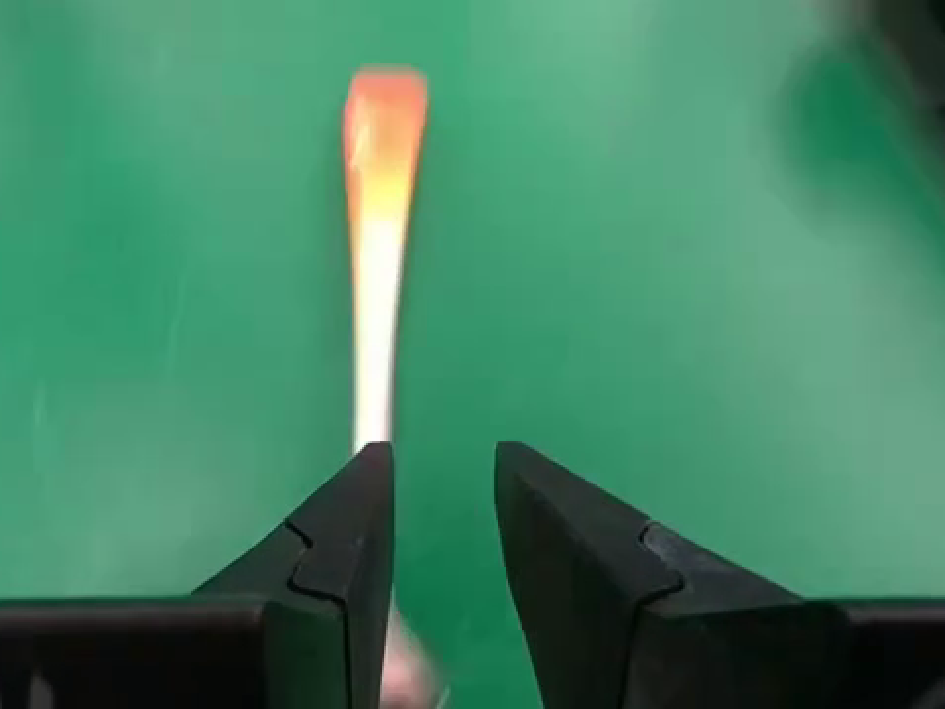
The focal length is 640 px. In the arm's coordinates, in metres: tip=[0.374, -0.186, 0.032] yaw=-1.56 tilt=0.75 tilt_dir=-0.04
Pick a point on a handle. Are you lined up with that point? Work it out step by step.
Handle: at (380, 217)
Going straight down, the gripper lands at: (427, 505)
Gap right in the image ≈ -0.010 m
Gap up in the image ≈ 0.068 m
Image right, in the arm's axes = (cos(yaw), sin(yaw)) = (cos(-1.56), sin(-1.56)) = (0.011, -1.000)
Image up, in the arm's axes = (-sin(yaw), cos(yaw)) = (1.000, 0.011)
Move = gap right × image right + gap up × image up = -0.010 × (0.011, -1.000) + 0.068 × (1.000, 0.011) = (0.068, 0.011) m
Goal = tip + move = (0.374, -0.186) + (0.068, 0.011) = (0.442, -0.175) m
Distance to move = √(0.068² + 0.011²) = 0.069 m
Lined up (within 0.02 m)? 0.069 ≥ 0.02, so no
